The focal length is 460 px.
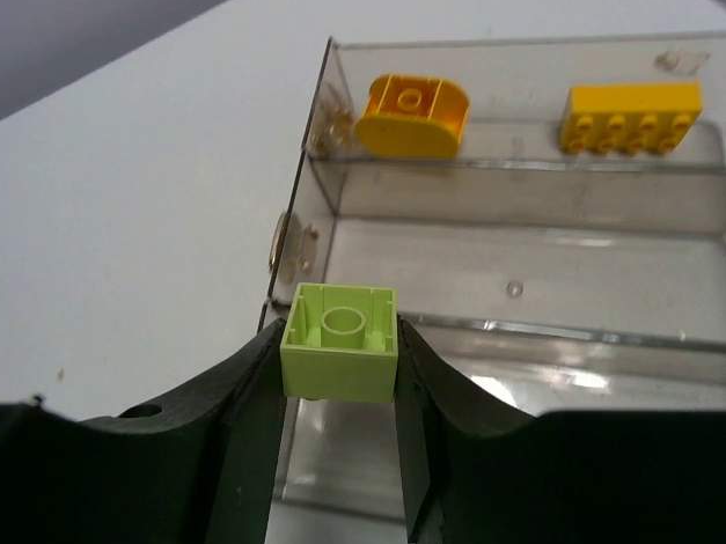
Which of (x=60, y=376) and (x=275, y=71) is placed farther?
(x=275, y=71)

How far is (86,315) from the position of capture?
29.4 centimetres

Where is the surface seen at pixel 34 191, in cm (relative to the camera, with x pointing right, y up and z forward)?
(-25.4, 6.2, 34.7)

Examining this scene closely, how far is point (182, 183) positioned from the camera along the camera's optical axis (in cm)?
32.3

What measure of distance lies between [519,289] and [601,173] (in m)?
0.073

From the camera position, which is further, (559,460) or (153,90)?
(153,90)

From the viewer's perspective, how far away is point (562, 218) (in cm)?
25.0

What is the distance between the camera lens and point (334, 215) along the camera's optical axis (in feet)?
0.932

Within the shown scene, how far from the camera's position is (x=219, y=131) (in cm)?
33.6

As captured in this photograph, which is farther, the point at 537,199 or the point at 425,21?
the point at 425,21

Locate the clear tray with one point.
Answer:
(512,331)

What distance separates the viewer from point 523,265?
0.833 feet

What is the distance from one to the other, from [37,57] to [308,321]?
1.393 feet

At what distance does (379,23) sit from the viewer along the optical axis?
350 mm

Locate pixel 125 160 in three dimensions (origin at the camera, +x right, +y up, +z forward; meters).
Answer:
(-0.180, 0.085, 0.342)

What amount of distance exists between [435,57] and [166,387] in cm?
24.5

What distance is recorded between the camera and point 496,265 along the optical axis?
0.257 meters

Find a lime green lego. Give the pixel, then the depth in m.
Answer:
[339,343], 0.131 m

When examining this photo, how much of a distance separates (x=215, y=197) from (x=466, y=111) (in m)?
0.173
